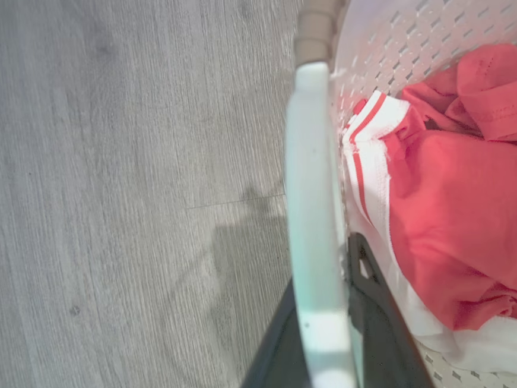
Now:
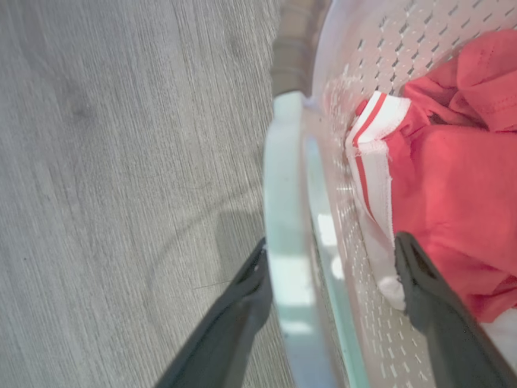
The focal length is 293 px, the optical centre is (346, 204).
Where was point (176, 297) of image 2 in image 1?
[170, 216]
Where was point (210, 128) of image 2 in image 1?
[217, 72]
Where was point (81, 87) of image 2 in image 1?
[107, 28]
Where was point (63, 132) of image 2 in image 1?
[85, 64]
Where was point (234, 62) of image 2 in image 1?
[243, 21]
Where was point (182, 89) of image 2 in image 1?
[196, 38]
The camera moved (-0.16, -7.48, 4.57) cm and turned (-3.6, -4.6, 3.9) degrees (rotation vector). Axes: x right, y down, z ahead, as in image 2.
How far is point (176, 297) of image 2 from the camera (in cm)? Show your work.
Same point in image 1: (170, 216)
Lens distortion: small
Without the rotation = (170, 216) rotated by (3.6, 4.6, -3.9) degrees = (201, 208)
Shift in y = 208 - 297 = -89 px
Pixels from centre = 208 - 204 = 4 px
Depth = (focal length × move down - pixels from centre × move ahead) / shift = (293 × (-7.48) - 4 × 4.57) / (-89) = (-2191.64 - 18.28) / (-89) = -2209.92 / (-89) = 24.8 cm
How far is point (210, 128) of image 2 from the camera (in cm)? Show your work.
Same point in image 1: (217, 72)
Lens distortion: small
Without the rotation = (217, 72) rotated by (3.6, 4.6, -3.9) degrees = (232, 62)
Shift in y = 62 - 128 = -66 px
Pixels from centre = 62 - 204 = -142 px
Depth = (focal length × move down - pixels from centre × move ahead) / shift = (293 × (-7.48) - (-142) × 4.57) / (-66) = (-2191.64 - (-648.94)) / (-66) = -1542.7 / (-66) = 23.4 cm
